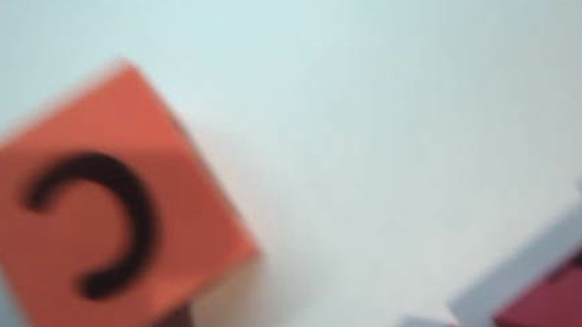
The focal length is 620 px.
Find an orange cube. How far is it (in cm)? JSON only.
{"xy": [101, 213], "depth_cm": 13.2}
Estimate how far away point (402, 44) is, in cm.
19.0
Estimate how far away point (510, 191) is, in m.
0.182
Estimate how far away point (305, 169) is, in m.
0.184
